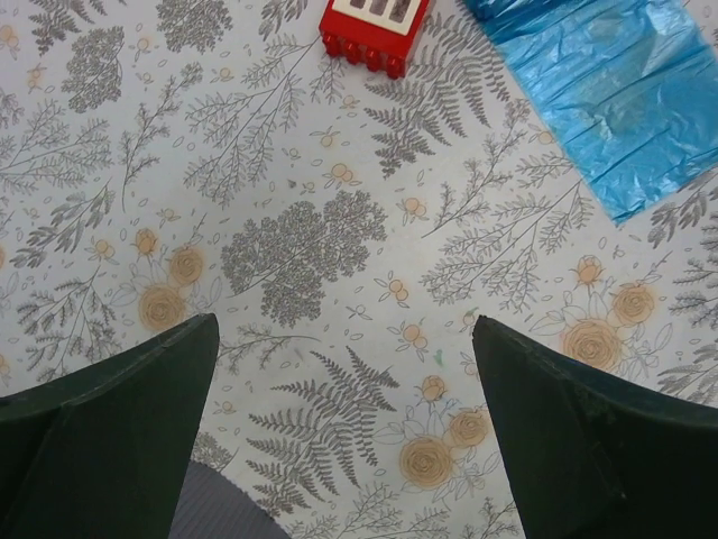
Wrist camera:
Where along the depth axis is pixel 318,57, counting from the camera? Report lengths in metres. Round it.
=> 0.33
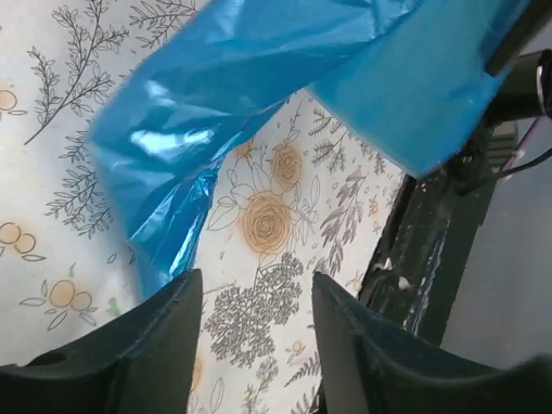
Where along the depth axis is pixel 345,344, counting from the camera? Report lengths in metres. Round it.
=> 0.09
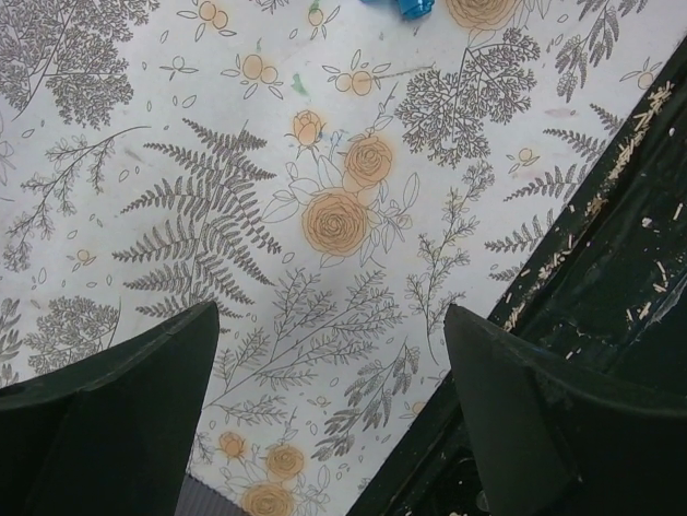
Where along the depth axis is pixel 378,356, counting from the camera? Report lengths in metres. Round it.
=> 0.28
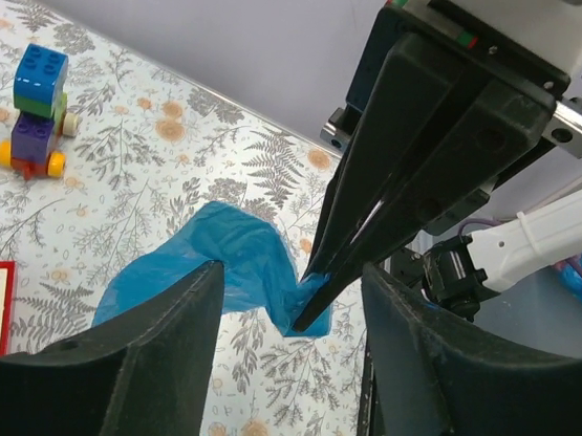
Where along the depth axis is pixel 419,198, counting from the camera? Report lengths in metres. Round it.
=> 0.14
